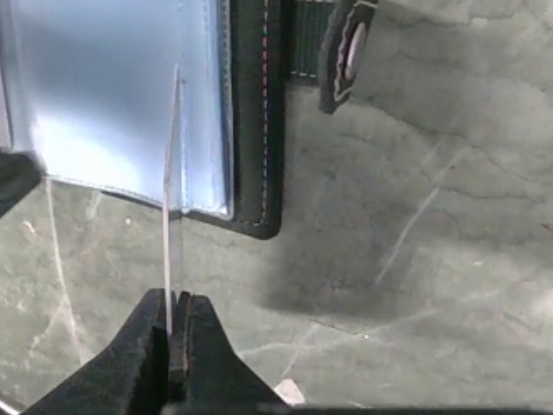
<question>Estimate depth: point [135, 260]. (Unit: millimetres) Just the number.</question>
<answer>220</answer>
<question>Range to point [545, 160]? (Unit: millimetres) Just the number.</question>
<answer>150</answer>
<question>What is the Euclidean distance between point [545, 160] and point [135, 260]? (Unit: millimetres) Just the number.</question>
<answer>122</answer>
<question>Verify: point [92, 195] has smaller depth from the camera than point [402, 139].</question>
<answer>No.</answer>
